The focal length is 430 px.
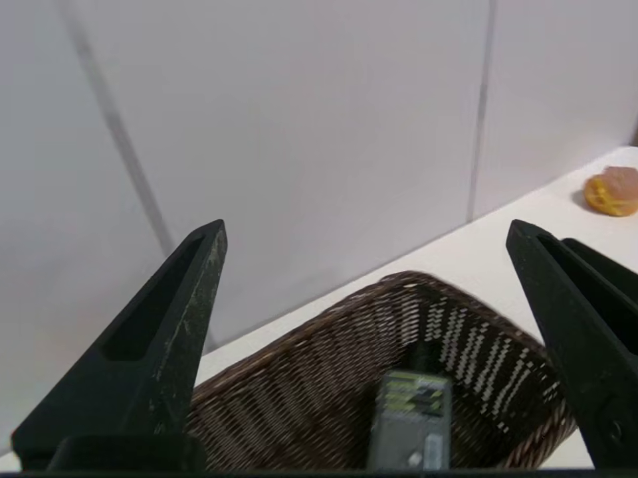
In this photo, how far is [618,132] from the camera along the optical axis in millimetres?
714

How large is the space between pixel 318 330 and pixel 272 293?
4.78 inches

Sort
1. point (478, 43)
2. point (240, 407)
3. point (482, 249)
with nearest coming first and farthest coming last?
point (240, 407) → point (478, 43) → point (482, 249)

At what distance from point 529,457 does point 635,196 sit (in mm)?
484

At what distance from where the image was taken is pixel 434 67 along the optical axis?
1.518 feet

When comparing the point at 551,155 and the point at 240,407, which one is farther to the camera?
the point at 551,155

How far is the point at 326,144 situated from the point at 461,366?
260mm

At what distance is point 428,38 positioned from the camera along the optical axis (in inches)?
17.31

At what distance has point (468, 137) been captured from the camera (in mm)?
546

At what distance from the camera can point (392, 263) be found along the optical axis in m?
0.589

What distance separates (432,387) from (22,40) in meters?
0.409

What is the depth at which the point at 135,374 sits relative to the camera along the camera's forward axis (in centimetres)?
7.2

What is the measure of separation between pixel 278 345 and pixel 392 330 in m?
0.128

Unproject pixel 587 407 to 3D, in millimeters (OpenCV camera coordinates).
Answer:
(53, 33, 83)

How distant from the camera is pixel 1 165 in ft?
1.036

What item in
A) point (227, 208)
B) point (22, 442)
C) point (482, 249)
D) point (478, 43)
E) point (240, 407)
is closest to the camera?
point (22, 442)

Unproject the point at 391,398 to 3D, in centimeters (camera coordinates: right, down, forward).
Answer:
(6.4, 14.1, 37.8)

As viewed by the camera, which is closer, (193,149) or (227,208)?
(193,149)

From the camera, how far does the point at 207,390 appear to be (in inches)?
13.93

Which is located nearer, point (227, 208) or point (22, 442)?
point (22, 442)

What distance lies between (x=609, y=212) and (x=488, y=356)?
39.0cm

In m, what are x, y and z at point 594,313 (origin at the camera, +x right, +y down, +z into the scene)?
(0.055, 0.015, 0.083)

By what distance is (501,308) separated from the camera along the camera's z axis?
51.1 centimetres
